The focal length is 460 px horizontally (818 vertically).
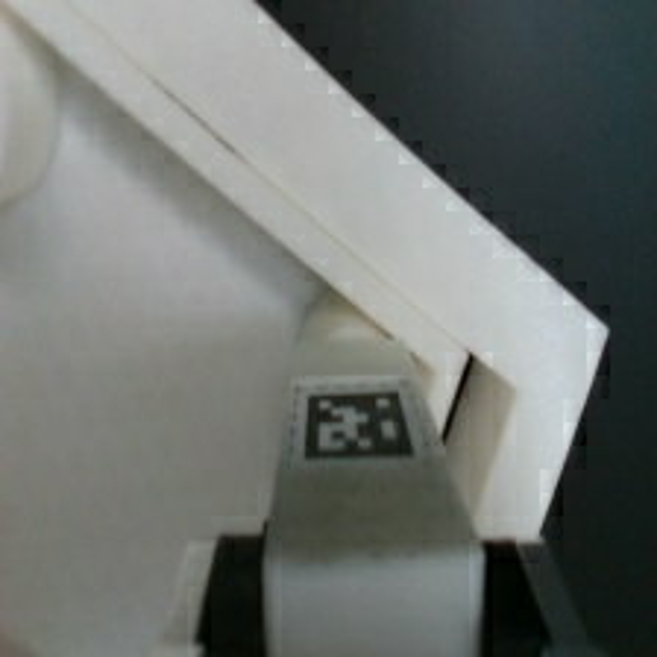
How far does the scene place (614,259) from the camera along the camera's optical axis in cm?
15.8

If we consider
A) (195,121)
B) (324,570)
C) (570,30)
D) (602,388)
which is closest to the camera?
(324,570)

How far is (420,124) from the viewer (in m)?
0.148

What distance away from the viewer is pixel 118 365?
153 millimetres

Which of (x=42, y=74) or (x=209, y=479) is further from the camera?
(x=209, y=479)

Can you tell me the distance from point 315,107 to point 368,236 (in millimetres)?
23

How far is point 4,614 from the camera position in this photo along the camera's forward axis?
16.6cm

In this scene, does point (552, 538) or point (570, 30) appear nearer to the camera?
point (570, 30)

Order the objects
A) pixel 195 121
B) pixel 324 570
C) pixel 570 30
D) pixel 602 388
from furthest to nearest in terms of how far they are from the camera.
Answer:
pixel 602 388 → pixel 570 30 → pixel 195 121 → pixel 324 570

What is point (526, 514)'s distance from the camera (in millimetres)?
139

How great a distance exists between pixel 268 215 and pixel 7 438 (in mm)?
106

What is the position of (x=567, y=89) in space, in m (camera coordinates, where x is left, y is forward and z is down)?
(-0.075, 0.148, -0.042)

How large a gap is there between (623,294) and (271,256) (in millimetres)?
121

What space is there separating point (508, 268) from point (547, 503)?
0.043 m

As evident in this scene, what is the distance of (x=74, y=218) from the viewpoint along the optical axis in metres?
0.144

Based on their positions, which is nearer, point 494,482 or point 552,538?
point 494,482

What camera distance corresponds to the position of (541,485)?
0.451 feet

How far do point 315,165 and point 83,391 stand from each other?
0.093 meters

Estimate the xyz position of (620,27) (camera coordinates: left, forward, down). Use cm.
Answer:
(-9.0, 14.6, -5.2)

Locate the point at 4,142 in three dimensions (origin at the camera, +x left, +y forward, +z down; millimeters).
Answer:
(82, 115, -25)

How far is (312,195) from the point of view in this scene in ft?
0.396

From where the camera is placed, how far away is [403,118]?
14.7 cm

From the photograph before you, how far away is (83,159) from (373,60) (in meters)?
0.090
